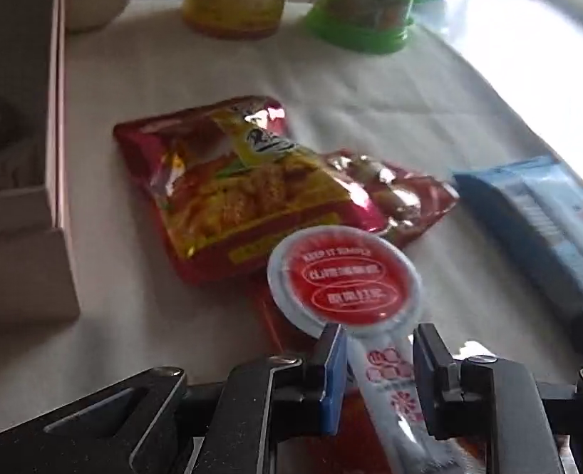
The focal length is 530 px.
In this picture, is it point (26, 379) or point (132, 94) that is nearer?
point (26, 379)

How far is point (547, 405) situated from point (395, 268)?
0.365 feet

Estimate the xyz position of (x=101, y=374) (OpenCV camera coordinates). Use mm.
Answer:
(-70, 50, 182)

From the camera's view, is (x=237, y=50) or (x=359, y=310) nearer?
(x=359, y=310)

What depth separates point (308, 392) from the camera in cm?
10.6

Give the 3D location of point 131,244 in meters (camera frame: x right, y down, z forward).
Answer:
(-0.070, 0.004, 0.226)

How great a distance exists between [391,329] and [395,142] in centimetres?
17.0

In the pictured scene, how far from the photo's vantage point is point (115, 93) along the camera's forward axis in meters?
0.30

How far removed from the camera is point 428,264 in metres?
0.25

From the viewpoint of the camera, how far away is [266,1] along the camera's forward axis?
36.3 cm

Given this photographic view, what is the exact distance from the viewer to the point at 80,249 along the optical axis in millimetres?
219

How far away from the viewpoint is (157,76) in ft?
1.05

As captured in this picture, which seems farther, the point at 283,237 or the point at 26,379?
the point at 283,237

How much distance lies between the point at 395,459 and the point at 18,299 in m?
0.14

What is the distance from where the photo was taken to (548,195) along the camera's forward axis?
0.915 feet

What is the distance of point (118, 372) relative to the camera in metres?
0.18

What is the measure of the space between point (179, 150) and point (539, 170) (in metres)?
0.21
